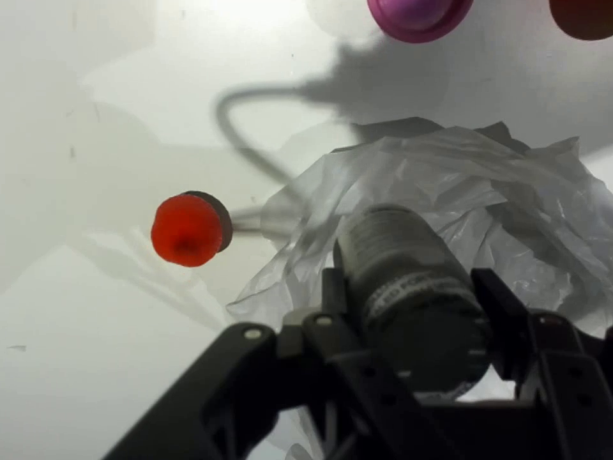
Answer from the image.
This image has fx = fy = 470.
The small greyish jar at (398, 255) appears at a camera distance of 15.4 centimetres.
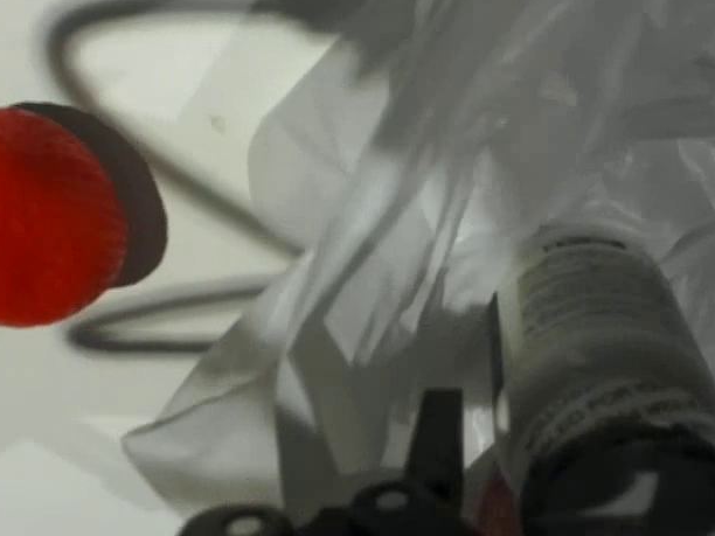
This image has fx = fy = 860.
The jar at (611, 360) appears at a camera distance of 15.0 centimetres.
